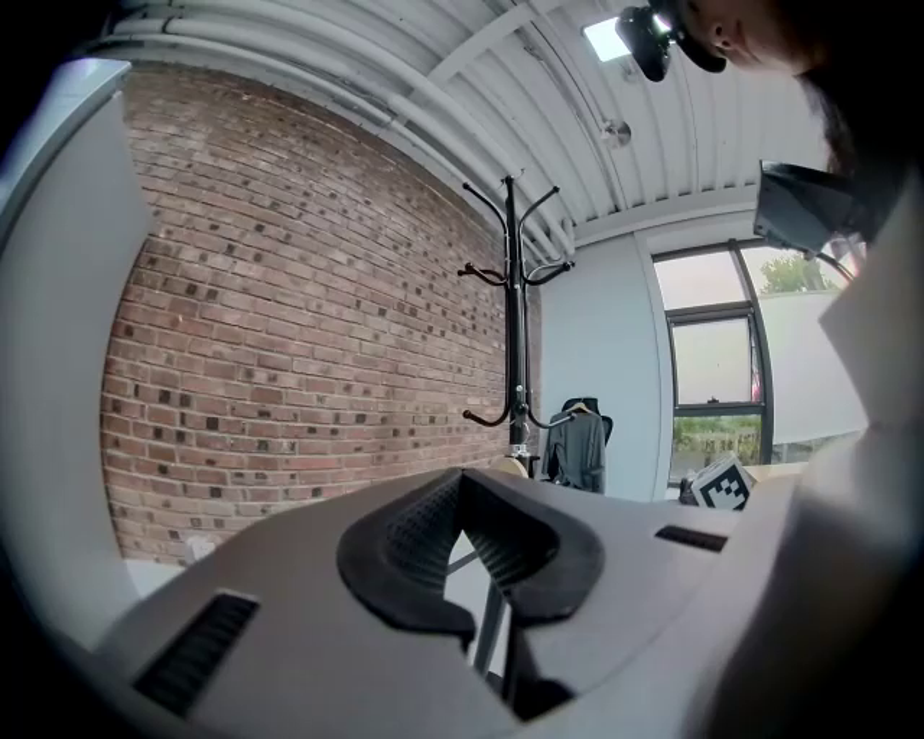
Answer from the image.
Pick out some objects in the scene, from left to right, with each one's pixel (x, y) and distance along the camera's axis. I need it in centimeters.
1. black coat rack: [514, 280], 49.7 cm
2. gray jacket: [578, 445], 155.4 cm

